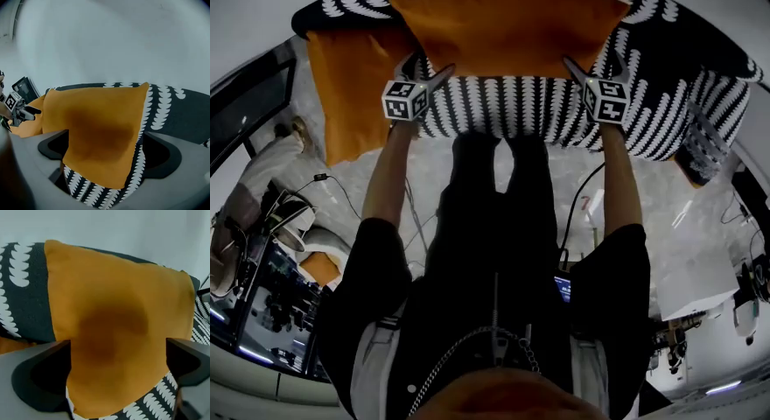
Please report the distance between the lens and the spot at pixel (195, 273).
530 millimetres
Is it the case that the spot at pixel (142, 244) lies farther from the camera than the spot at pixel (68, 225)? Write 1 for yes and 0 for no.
1
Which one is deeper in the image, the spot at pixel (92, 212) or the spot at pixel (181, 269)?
The spot at pixel (181, 269)
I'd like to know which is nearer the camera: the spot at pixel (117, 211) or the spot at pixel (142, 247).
The spot at pixel (117, 211)
